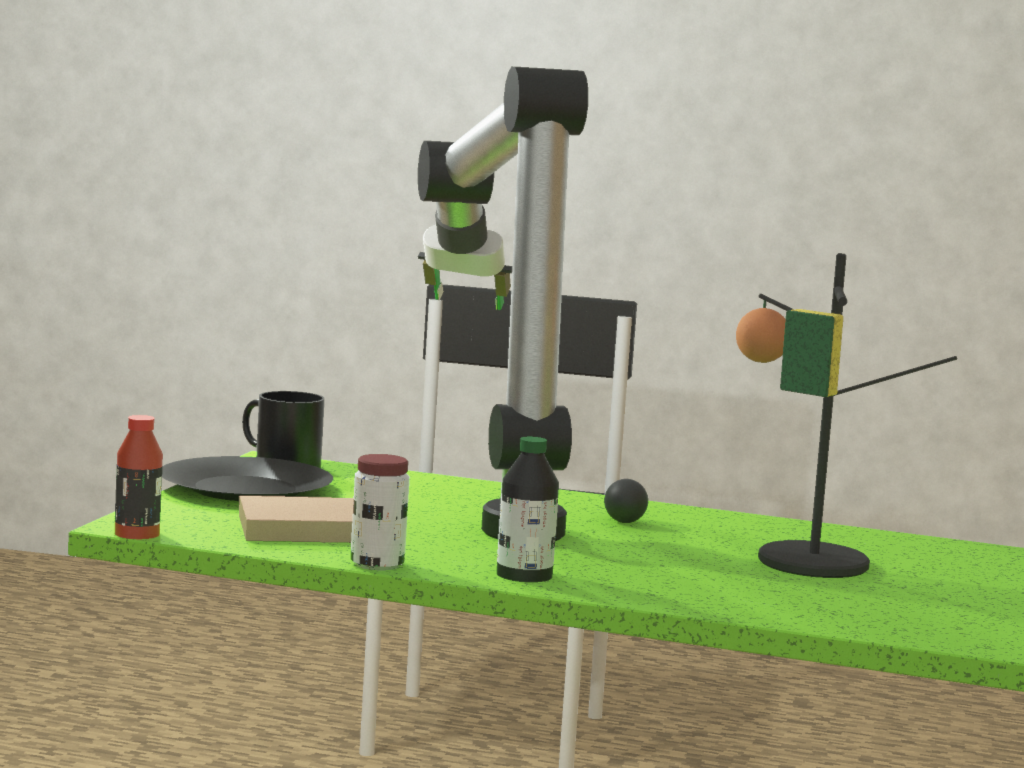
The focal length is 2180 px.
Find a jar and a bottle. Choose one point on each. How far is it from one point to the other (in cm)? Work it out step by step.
Jar: at (380, 512), depth ≈ 245.6 cm
Bottle: at (138, 481), depth ≈ 252.9 cm
Difference across the image ≈ 28.7 cm
Depth difference = 252.9 - 245.6 = 7.3 cm
Total distance = √(difference across the image² + depth difference²) = √(28.7² + 7.3²) = 29.6 cm
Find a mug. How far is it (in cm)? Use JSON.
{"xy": [287, 426], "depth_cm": 293.1}
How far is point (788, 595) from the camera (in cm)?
248.2
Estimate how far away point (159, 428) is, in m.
5.290
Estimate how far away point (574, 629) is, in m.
3.982
